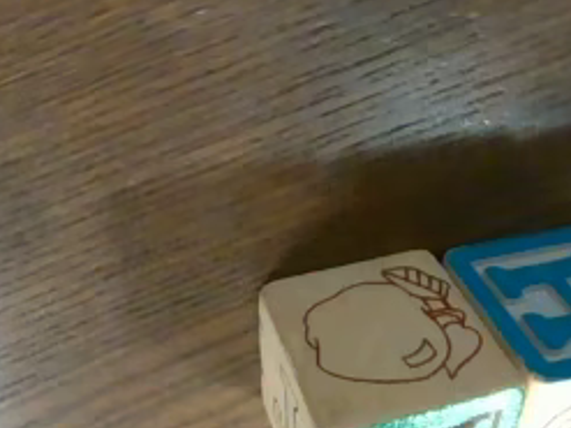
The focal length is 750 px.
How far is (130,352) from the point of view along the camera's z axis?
120mm

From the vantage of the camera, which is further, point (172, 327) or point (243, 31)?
point (172, 327)

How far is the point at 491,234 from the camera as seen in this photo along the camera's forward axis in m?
0.13

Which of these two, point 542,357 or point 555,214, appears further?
point 555,214

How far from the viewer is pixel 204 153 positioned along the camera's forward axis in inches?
4.02

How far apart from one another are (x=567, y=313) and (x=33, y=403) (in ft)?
0.28

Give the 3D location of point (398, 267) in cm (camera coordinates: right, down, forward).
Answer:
(1.8, 0.9, 12.2)

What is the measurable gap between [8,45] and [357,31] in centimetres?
4.4

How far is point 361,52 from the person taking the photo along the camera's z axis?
10.0 centimetres

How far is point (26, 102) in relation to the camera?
0.295ft

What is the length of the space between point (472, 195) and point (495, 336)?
0.02m

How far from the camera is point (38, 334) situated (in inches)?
4.39

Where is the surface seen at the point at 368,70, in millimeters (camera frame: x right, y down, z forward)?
(11, -19, 102)

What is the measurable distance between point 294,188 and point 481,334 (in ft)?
0.11

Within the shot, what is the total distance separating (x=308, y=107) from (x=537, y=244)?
5.1 centimetres

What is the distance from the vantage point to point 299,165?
108 mm

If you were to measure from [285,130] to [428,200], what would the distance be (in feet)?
0.10

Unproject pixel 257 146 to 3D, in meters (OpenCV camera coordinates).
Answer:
(-0.004, -0.009, 0.104)

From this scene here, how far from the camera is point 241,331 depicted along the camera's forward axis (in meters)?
0.12

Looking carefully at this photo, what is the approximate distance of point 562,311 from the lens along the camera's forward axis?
11.7 centimetres

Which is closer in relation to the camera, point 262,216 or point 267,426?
point 262,216

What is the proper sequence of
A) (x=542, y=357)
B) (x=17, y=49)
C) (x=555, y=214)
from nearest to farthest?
(x=17, y=49), (x=542, y=357), (x=555, y=214)

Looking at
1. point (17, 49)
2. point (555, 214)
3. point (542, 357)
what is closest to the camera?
point (17, 49)
